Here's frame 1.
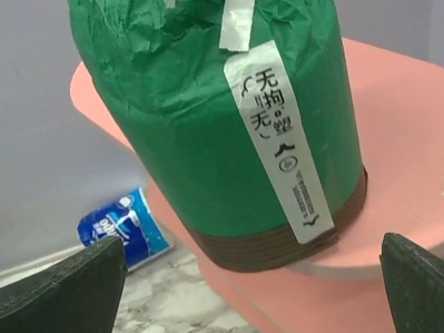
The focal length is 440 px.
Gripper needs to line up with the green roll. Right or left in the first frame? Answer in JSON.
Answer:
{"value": "left"}
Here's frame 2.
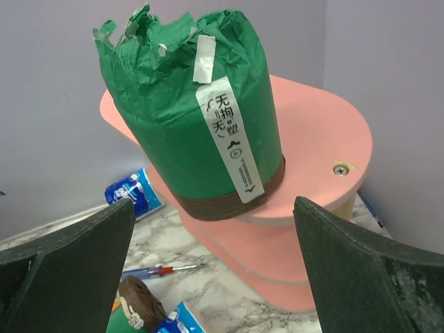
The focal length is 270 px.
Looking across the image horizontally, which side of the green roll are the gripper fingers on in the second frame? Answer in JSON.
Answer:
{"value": "right"}
